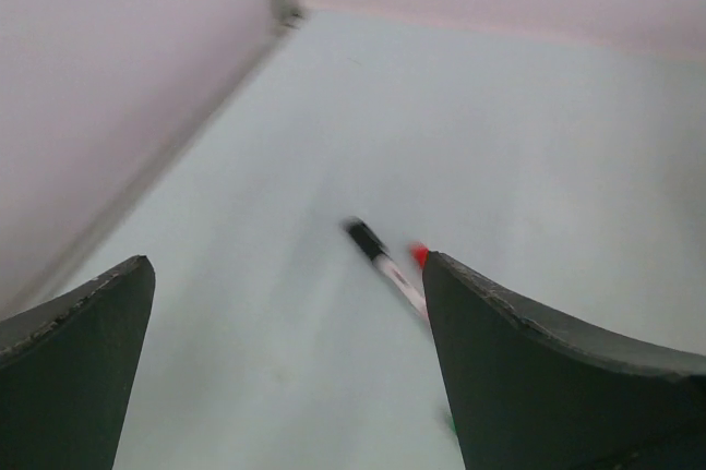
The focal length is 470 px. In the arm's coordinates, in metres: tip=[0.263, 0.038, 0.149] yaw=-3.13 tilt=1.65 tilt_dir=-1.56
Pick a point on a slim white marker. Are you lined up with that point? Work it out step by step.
Slim white marker: at (365, 238)
Spot straight below the gripper: (310, 430)
Gap right in the image ≈ 0.041 m
Gap up in the image ≈ 0.127 m
Image right, in the arm's axes = (cos(yaw), sin(yaw)) = (cos(-3.13), sin(-3.13)) = (-1.000, -0.012)
Image up, in the arm's axes = (-sin(yaw), cos(yaw)) = (0.012, -1.000)
Move = gap right × image right + gap up × image up = 0.041 × (-1.000, -0.012) + 0.127 × (0.012, -1.000) = (-0.039, -0.127) m
New position = tip + move = (0.263, 0.038) + (-0.039, -0.127) = (0.224, -0.089) m
Length of the move = √((-0.039)² + (-0.127)²) = 0.133 m
Lined up (within 0.02 m)? 0.133 ≥ 0.02, so no
